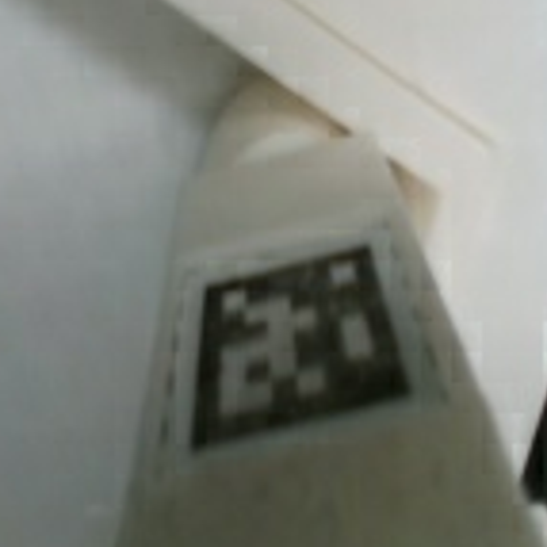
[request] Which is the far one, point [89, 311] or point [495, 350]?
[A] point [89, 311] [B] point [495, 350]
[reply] A
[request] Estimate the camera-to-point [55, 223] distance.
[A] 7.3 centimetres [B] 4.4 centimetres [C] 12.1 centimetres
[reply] C
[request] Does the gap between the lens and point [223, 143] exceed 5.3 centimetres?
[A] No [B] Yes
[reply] B
